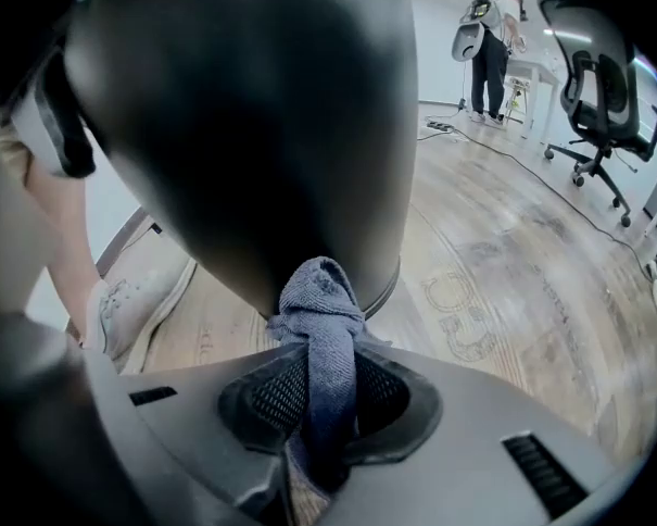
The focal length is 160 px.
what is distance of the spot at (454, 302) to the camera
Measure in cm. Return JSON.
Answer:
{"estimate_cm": 15.9}
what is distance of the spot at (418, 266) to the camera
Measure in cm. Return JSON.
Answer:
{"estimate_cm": 19.8}
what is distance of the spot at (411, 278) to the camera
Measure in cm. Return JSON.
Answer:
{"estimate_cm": 19.0}
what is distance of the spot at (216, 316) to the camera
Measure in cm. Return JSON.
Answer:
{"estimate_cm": 21.3}
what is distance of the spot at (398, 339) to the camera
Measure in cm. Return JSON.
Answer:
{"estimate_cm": 15.2}
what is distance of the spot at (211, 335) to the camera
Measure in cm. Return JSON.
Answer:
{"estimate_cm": 19.5}
